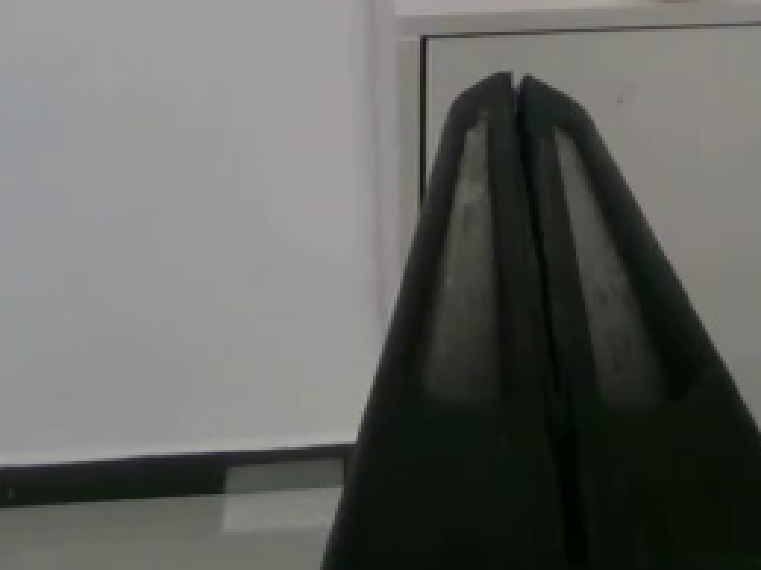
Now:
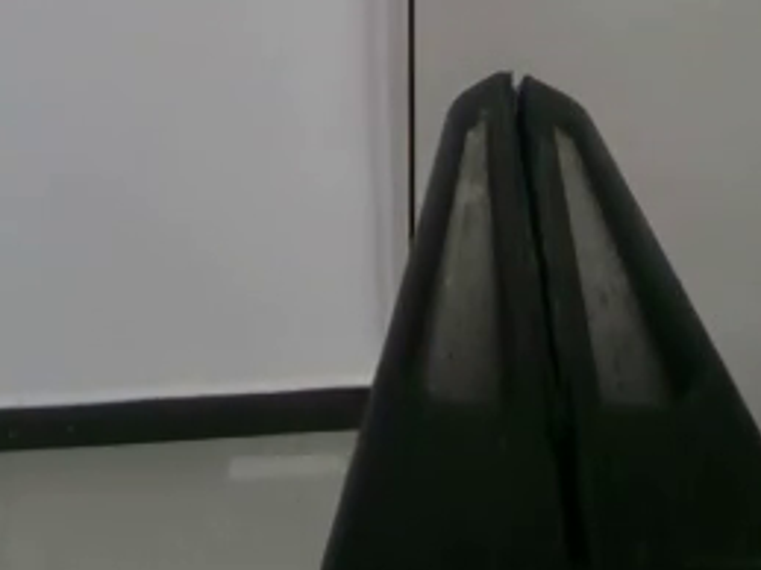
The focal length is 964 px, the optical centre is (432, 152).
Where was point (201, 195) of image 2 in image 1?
[199, 260]
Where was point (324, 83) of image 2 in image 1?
[326, 151]
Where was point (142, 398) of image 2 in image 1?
[139, 456]
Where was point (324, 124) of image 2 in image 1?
[326, 191]
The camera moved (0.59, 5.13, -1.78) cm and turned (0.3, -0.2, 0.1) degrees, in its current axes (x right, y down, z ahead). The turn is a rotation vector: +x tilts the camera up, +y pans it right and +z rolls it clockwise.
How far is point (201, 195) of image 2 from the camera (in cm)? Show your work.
Same point in image 1: (199, 260)
Lens distortion: small
With the camera's turn undone = (199, 260) rotated by (-0.3, 0.2, -0.1) degrees = (203, 265)
Parallax in y = 265 − 195 = 70 px
Pixels from centre = 265 − 152 = 113 px
Depth = (focal length × move down − pixels from centre × move ahead) ÷ parallax = (964 × 5.13 − 113 × (-1.78)) ÷ 70 = (4945.32 − (-201.14)) ÷ 70 = 5146.46 ÷ 70 = 73.5 cm
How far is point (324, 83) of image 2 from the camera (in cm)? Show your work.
Same point in image 1: (326, 151)
Lens distortion: small
With the camera's turn undone = (326, 151) rotated by (-0.3, 0.2, -0.1) degrees = (329, 156)
Parallax in y = 156 − 83 = 73 px
Pixels from centre = 156 − 152 = 4 px
Depth = (focal length × move down − pixels from centre × move ahead) ÷ parallax = (964 × 5.13 − 4 × (-1.78)) ÷ 73 = (4945.32 − (-7.12)) ÷ 73 = 4952.44 ÷ 73 = 67.8 cm
